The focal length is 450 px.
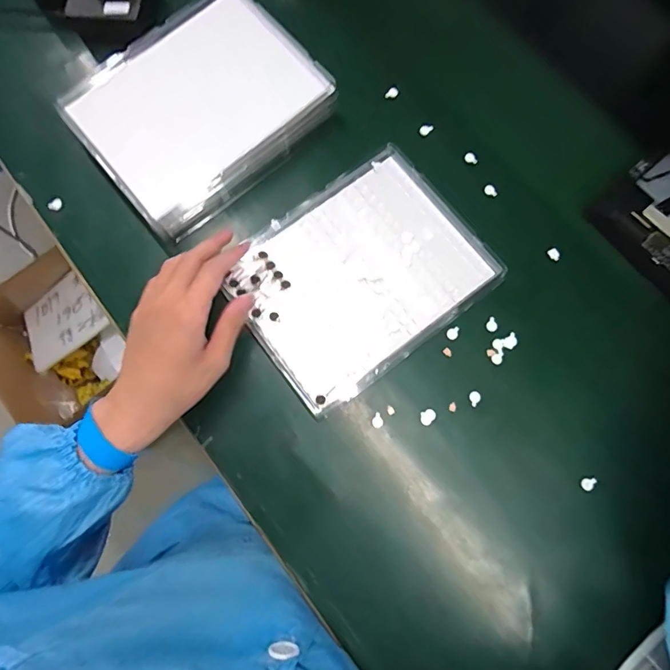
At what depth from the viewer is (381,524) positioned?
372 millimetres

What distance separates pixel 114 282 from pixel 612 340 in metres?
0.45

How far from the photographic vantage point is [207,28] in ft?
1.49

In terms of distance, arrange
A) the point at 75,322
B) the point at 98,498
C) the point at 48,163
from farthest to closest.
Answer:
the point at 75,322 > the point at 48,163 > the point at 98,498

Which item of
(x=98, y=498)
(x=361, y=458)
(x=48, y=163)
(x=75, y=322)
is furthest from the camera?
(x=75, y=322)

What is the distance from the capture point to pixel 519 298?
0.41 m

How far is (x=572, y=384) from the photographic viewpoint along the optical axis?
0.39 metres

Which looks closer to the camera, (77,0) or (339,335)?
(339,335)

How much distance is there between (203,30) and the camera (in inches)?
17.81

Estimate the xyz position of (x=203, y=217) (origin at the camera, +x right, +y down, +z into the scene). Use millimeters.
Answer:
(-124, -110, 427)

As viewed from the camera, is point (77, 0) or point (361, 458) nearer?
point (361, 458)

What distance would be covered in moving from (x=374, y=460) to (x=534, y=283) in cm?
21.7

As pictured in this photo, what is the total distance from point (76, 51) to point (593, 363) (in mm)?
602

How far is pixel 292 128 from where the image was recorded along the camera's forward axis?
1.405ft

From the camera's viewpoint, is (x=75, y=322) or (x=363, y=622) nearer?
(x=363, y=622)

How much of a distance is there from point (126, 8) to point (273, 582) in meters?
0.56

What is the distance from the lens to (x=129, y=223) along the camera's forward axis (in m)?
0.41

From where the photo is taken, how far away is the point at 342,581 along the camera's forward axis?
360 mm

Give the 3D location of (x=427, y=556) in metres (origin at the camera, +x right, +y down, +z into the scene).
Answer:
(0.074, 0.178, 0.364)

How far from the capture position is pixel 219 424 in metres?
0.39

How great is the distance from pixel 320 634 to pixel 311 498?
0.314 ft

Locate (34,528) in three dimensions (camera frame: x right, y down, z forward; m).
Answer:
(-0.204, 0.131, 0.308)

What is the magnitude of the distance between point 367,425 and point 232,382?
0.411ft
